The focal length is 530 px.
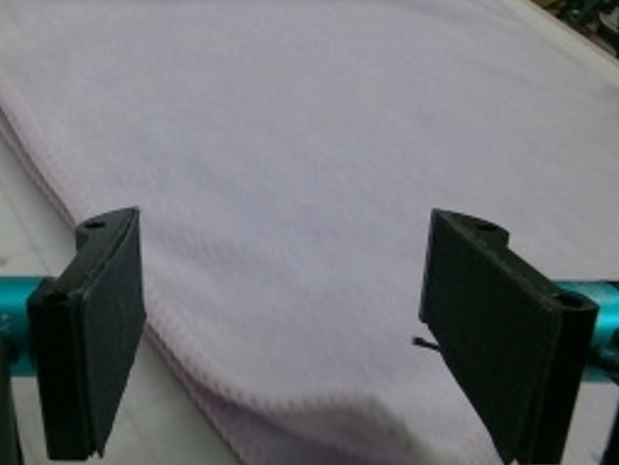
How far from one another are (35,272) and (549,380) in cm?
10.8

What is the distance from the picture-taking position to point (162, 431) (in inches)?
4.35

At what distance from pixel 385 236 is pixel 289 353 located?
6.4 cm

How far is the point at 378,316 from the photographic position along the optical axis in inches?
6.16

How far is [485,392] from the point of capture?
87 millimetres

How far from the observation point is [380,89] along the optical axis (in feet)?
0.837

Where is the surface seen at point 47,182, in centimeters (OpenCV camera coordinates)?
(-7.1, -1.4, 13.5)

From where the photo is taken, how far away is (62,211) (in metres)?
0.134

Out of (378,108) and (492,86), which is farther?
(492,86)

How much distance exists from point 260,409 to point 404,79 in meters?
0.204

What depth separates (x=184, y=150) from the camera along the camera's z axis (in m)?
0.169

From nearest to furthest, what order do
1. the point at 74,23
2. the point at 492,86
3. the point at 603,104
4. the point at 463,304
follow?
the point at 463,304
the point at 74,23
the point at 492,86
the point at 603,104

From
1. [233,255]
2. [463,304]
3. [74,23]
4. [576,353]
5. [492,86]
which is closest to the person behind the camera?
[576,353]

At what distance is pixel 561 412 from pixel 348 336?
0.076 metres

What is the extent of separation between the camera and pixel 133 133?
6.49 inches

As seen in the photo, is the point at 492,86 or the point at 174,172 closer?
the point at 174,172

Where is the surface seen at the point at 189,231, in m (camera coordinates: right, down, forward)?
(-0.035, 0.000, 0.149)

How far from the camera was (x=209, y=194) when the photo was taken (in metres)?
0.162

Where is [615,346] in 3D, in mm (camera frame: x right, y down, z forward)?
(42, 16, 82)

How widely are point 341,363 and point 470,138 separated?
15.6cm

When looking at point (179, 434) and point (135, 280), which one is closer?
point (135, 280)

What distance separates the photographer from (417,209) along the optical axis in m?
0.204
